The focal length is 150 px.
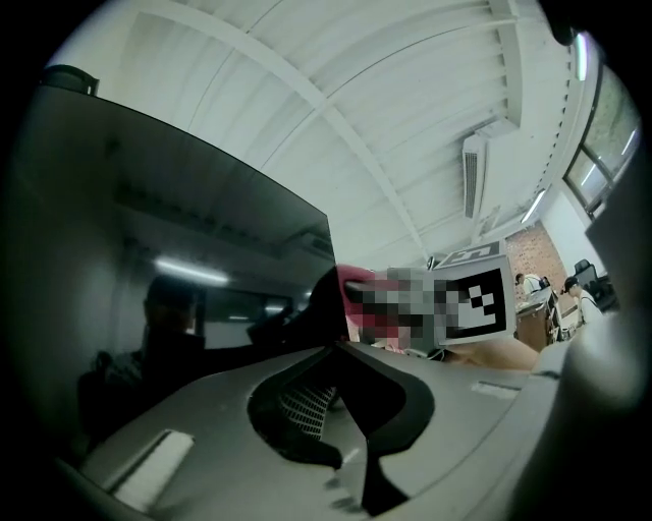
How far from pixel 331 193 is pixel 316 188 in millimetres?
195

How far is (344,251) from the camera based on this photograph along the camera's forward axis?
9.775 feet

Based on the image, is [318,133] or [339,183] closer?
[318,133]

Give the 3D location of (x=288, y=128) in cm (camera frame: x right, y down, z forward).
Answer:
(-31.1, -107.6, 99.1)

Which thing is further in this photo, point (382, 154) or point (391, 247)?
point (391, 247)

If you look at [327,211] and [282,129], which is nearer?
[282,129]

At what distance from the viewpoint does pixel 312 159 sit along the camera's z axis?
1278 millimetres

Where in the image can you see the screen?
[183,254]

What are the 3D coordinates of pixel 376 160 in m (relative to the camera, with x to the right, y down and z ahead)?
(0.491, -1.022, 1.339)

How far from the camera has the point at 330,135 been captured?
1094 mm

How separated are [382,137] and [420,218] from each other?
1618 millimetres

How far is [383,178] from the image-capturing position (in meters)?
1.507

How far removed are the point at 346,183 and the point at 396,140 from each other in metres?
0.672

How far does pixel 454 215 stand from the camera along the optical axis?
2.260 meters

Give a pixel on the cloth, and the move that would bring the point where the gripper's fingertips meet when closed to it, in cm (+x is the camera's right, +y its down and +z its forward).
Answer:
(357, 273), offset (3.4, -3.7, 10.3)

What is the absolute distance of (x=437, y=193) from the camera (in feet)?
5.908

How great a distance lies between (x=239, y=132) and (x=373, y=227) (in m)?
2.109

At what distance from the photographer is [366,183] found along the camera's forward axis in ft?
5.268

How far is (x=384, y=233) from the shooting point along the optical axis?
2.570 metres
